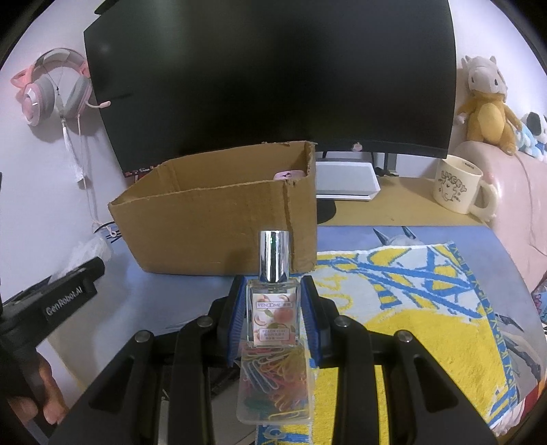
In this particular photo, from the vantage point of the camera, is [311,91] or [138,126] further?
[138,126]

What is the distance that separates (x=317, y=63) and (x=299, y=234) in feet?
0.70

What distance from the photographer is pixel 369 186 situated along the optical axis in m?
0.31

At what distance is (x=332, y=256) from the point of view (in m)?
0.24

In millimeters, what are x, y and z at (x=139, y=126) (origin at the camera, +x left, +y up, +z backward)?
(228, 174, -280)

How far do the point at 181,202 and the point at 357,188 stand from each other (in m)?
0.26

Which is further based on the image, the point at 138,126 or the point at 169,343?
the point at 138,126

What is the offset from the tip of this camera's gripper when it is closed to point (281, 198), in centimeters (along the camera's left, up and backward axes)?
(-0.5, 5.8, -2.9)

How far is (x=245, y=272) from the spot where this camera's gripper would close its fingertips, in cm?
9.0

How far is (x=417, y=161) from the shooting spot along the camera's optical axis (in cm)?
44.4

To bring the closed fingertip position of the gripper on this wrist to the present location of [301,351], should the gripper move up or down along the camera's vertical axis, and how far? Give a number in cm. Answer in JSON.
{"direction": "down", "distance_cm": 5.3}

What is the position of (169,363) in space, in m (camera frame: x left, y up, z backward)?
(0.040, -0.052, -0.062)

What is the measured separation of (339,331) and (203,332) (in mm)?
52

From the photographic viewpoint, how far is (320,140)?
0.28 metres

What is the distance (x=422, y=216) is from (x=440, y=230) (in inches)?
1.58

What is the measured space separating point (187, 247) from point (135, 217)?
6.4 centimetres

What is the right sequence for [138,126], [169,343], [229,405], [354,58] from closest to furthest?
[169,343] < [229,405] < [354,58] < [138,126]

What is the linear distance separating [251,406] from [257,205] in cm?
15.0

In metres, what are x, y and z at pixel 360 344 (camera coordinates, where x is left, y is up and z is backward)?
(-0.031, -0.041, -0.061)

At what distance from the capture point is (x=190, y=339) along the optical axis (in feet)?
0.21

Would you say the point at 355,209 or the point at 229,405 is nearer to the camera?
the point at 229,405

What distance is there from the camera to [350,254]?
9.18 inches

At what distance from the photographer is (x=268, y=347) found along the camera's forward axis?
0.11m

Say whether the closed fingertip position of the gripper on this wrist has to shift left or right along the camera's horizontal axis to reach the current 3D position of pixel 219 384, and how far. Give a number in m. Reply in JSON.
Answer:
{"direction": "left", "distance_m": 0.042}

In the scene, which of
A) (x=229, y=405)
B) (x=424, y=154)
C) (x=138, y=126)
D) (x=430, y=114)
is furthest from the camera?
(x=138, y=126)

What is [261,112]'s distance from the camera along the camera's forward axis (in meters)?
0.26

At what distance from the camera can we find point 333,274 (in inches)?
8.47
